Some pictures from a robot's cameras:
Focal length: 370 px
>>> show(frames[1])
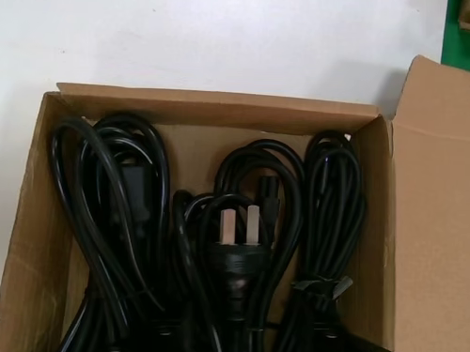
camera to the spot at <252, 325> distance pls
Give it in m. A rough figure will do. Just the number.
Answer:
0.19
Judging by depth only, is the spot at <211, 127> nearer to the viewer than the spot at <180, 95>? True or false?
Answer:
false
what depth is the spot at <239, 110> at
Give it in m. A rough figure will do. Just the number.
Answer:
0.21
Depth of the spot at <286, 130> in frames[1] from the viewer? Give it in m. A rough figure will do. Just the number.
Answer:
0.23
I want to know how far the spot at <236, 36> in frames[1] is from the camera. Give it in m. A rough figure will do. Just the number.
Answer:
0.25
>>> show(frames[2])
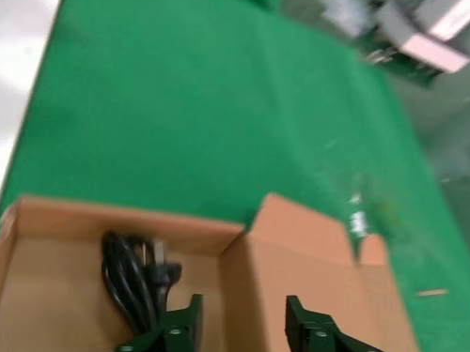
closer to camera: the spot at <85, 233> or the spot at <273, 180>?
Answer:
spot at <85, 233>
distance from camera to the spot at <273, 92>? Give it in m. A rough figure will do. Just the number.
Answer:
0.54
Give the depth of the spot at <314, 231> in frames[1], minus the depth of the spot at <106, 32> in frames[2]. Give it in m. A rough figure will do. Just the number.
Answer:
-0.22
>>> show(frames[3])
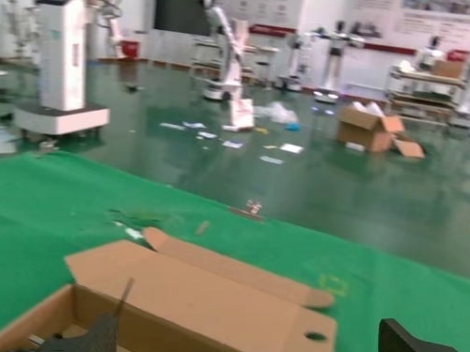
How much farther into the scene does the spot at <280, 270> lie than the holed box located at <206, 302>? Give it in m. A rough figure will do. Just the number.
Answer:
0.14
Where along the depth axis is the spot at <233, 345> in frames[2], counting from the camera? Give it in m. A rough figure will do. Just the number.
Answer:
0.30
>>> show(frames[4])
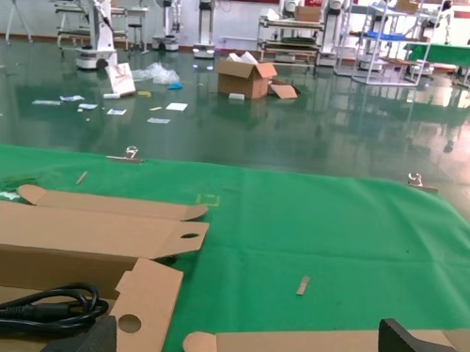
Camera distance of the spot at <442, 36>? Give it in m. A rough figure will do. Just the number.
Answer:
5.01
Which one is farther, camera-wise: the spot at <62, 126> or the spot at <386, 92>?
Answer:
spot at <386, 92>
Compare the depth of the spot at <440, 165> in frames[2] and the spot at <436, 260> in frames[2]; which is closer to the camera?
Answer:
spot at <436, 260> in frames[2]
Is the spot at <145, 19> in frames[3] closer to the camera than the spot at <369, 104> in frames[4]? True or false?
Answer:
false
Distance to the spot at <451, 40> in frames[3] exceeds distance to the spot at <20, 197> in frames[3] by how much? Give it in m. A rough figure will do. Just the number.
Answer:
4.78
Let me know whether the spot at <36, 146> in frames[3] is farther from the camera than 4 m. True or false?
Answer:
false
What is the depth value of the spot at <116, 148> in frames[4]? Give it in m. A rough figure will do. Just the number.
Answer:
2.71
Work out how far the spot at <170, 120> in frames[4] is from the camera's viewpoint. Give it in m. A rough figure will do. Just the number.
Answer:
3.32
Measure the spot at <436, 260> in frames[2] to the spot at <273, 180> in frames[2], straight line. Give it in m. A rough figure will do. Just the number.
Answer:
0.26
